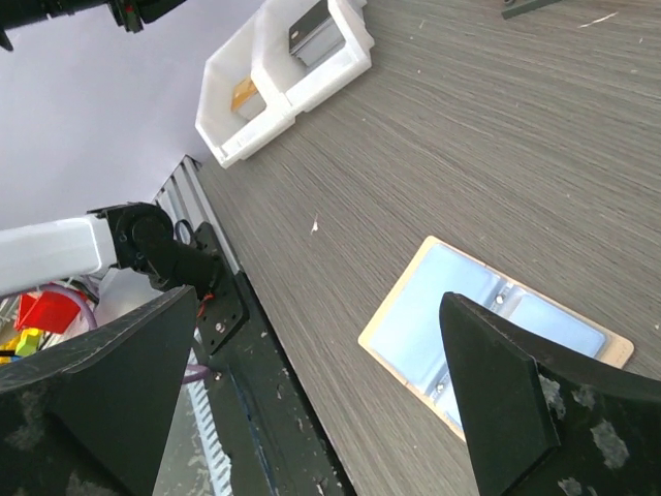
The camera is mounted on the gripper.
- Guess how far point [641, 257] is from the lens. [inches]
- 10 in
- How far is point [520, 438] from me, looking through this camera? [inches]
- 4 in
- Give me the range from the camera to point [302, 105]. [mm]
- 521 mm
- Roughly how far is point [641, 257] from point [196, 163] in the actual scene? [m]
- 0.68 m
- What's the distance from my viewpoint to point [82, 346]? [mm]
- 93 mm
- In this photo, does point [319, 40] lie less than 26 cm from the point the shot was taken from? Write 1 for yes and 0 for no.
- 0
